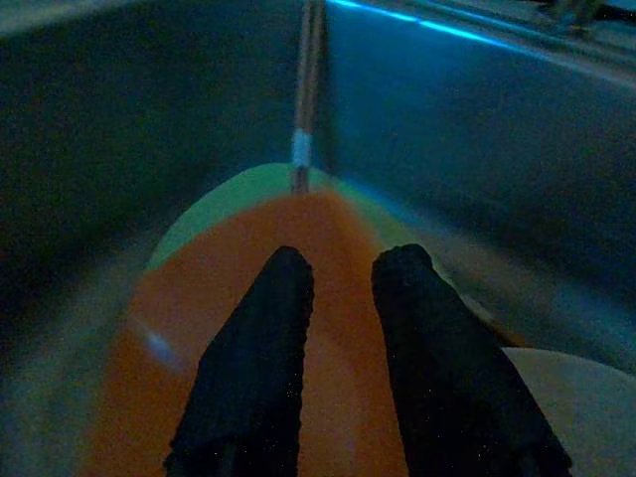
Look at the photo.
The 3D distance between point (263, 405) and point (587, 45) comes to 322 millimeters.
Point (263, 405) lies at roughly 58 millimeters from the camera.
Looking at point (450, 266) and point (570, 31), what sits nearer the lens is point (570, 31).
Point (360, 47) lies at roughly 301 millimeters from the camera.
Relative to the camera, point (565, 32) sits at a depth of 274 millimeters.
Judging by eye, point (587, 45) is 267 millimeters from the camera.
Point (446, 43) is at a depth of 281 millimeters.
